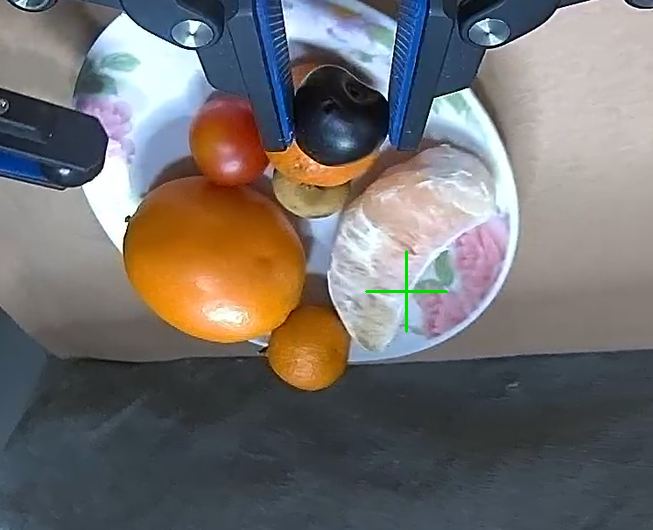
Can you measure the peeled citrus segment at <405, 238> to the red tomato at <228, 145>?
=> About 70 mm.
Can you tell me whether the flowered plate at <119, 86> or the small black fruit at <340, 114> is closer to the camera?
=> The small black fruit.
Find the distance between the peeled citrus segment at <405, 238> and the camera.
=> About 188 mm.
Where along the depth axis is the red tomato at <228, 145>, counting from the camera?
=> About 184 mm.
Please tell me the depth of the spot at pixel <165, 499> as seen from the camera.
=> About 279 mm.
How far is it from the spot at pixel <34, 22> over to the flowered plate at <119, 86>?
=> About 66 mm.
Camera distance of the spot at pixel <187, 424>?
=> About 318 mm.
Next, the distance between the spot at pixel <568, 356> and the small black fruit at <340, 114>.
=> About 191 mm.
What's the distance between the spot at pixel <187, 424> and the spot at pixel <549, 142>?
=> About 261 mm.
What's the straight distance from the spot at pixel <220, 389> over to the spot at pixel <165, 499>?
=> About 81 mm.
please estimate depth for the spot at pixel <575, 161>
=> About 174 mm.
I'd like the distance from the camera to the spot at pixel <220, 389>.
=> About 332 mm.
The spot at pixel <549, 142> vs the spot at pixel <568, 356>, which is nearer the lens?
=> The spot at pixel <549, 142>.
